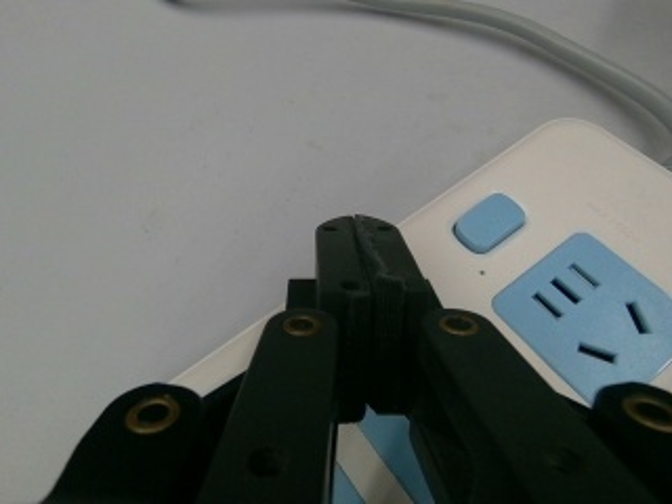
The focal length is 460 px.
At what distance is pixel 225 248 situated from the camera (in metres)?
0.153

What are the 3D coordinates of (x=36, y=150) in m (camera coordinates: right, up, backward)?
(-0.125, 0.043, -0.184)

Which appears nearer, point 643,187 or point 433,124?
point 643,187

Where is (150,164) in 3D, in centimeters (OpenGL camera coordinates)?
(-7.3, 3.4, -17.4)

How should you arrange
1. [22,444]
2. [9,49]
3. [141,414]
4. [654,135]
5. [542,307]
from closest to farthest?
1. [141,414]
2. [542,307]
3. [22,444]
4. [654,135]
5. [9,49]

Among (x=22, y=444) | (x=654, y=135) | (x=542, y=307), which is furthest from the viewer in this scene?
(x=654, y=135)

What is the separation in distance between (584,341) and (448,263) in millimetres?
33

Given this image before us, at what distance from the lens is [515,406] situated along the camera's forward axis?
0.188ft

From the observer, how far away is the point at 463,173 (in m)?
0.160

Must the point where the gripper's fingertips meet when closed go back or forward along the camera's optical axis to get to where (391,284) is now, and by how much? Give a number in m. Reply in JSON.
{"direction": "back", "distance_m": 0.034}

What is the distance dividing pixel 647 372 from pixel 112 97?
8.34 inches

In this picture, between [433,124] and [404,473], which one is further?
[433,124]

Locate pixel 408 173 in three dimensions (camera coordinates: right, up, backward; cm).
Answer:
(2.5, 2.8, -16.2)

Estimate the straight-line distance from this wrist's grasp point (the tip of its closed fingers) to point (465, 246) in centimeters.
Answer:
2.6

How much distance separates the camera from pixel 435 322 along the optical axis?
0.243 feet

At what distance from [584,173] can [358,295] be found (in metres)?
0.082

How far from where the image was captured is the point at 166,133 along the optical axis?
7.13 inches

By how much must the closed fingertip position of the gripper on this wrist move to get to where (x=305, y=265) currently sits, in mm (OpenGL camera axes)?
(-16, 2, -34)

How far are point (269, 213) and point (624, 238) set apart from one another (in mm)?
104

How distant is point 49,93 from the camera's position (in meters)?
0.200

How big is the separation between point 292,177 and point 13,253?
0.106m

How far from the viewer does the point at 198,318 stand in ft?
0.469

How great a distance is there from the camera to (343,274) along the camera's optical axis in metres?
0.084

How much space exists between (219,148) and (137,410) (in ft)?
0.433

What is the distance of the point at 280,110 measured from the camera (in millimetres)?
182

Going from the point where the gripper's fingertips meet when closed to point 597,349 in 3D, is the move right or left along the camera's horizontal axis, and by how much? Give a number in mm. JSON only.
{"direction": "right", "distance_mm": 49}

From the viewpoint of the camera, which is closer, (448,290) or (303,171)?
(448,290)
